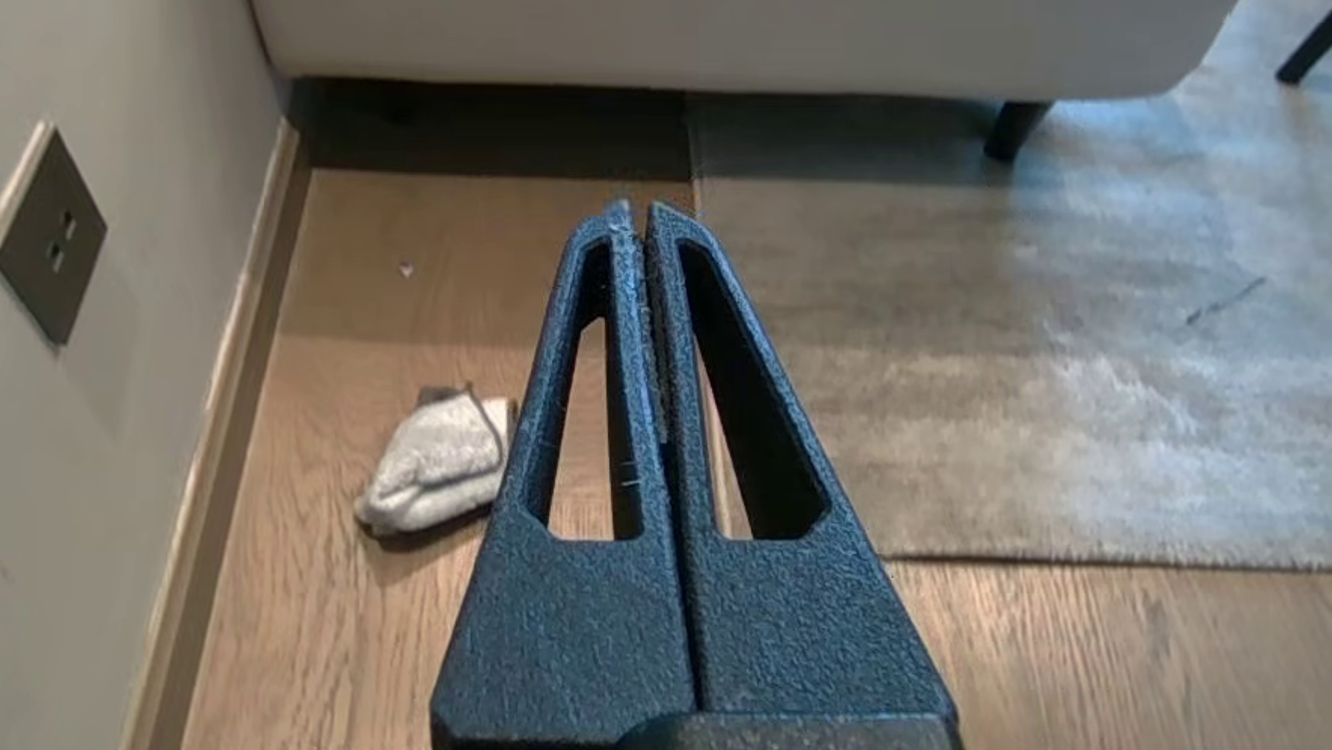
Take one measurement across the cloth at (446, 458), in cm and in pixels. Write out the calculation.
Real span ≈ 11.9 cm
Opposite edges: (409, 532), (477, 397)
Apparent span = √((477 − 409)² + (532 − 397)²) = 151 px
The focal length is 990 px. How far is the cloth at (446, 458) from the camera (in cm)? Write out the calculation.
Depth = focal length × real span ÷ apparent span = 990 × 11.9 ÷ 151 = 78.0 cm
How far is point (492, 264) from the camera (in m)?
0.96
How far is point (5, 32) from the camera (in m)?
0.47
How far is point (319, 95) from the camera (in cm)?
106.5
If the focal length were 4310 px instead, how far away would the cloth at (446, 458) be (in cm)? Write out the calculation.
Depth = focal length × real span ÷ apparent span = 4310 × 11.9 ÷ 151 = 339.7 cm
